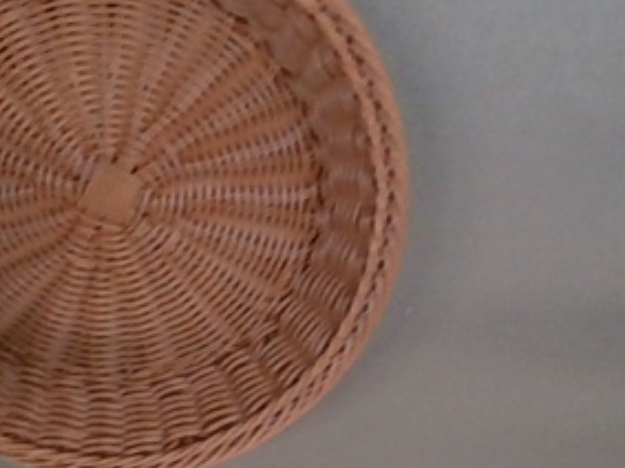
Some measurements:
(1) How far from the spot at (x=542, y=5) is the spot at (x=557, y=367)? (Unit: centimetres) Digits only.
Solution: 19.8
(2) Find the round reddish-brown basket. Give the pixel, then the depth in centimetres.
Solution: (x=111, y=184), 44.6 cm
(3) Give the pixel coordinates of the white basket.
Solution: not found
